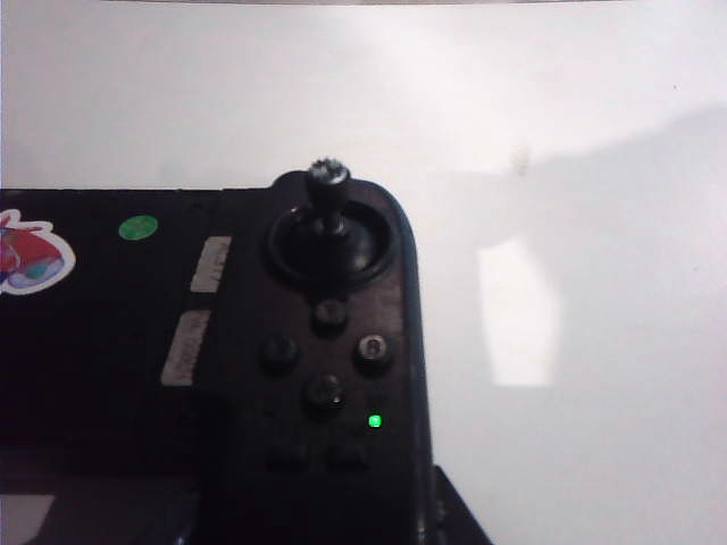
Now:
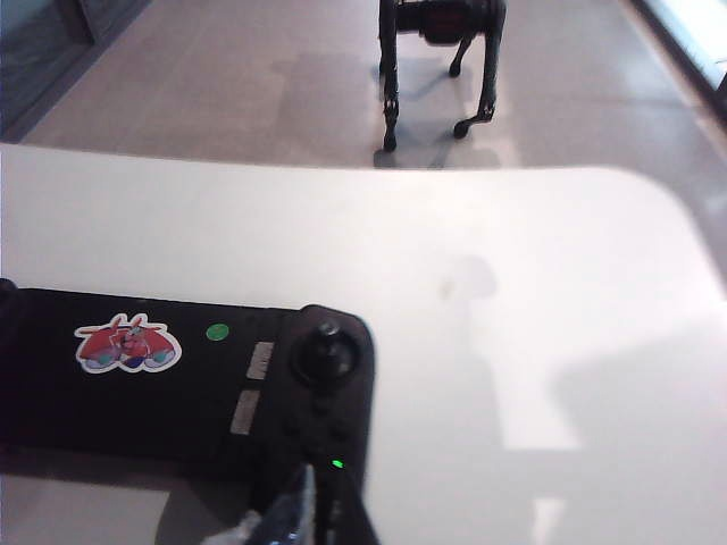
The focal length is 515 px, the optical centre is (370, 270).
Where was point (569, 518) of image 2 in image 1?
out of view
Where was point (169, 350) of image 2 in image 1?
[54, 259]
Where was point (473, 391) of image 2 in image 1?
[561, 297]
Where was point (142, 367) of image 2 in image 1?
[5, 288]
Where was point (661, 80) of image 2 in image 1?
out of view
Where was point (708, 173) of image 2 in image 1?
out of view
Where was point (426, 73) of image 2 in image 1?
out of view
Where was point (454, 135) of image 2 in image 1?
hidden
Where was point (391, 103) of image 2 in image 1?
out of view
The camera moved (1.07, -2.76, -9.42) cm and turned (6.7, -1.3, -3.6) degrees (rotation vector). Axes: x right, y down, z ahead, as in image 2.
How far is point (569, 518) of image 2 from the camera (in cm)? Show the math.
Match in image 1: out of view, so can't triangulate
Depth ≈ 21.0 cm
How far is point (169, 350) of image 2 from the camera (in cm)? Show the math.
Match in image 1: (54, 259)
Lens distortion: small
Corrected for the turn = (54, 259) rotated by (-6.7, 1.3, 3.6) degrees = (69, 300)
Parallax in x = 69 - 169 = -100 px
Pixels from centre = 69 - 370 = -301 px
Depth = (focal length * move right - pixels from centre * move ahead) / parallax = (515 * 1.07 - (-301) * (-9.42)) / (-100) = (551.05 - 2835.42) / (-100) = -2284.37 / (-100) = 22.8 cm
